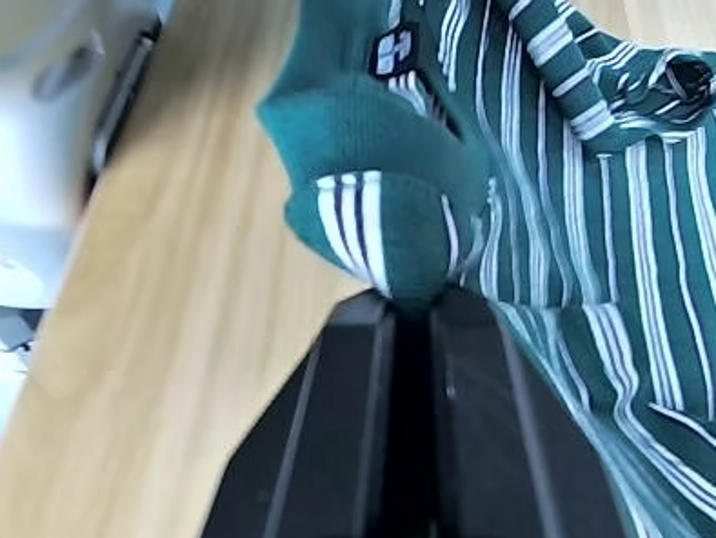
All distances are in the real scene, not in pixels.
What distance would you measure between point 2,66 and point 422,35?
0.170 metres

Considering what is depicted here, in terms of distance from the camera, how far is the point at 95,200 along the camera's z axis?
0.664 feet

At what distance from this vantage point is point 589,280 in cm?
22.2

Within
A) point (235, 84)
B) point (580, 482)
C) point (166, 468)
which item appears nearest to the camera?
point (580, 482)

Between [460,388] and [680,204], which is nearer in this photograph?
[460,388]

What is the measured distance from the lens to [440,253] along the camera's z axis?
83 mm

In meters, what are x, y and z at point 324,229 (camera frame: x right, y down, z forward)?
(-0.005, -0.006, 0.087)

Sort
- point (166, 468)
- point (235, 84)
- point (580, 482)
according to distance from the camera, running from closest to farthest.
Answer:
point (580, 482), point (166, 468), point (235, 84)

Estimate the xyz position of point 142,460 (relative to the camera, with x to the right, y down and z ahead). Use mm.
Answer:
(-66, 59, 171)

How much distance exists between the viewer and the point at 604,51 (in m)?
0.282

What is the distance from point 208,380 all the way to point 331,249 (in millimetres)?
116

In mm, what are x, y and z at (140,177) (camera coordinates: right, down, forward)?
(-83, -35, 211)

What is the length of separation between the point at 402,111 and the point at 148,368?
13.0 cm

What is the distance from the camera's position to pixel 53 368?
17.6 cm

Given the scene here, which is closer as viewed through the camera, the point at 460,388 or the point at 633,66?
the point at 460,388

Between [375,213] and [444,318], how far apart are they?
0.019 m

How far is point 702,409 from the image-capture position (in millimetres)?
203

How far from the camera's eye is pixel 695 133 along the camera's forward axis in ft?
0.884

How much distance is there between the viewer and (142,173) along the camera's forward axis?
21.2 centimetres

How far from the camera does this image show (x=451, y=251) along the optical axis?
8.4cm

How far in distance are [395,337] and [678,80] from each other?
0.902 feet

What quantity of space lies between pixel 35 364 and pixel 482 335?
0.518ft
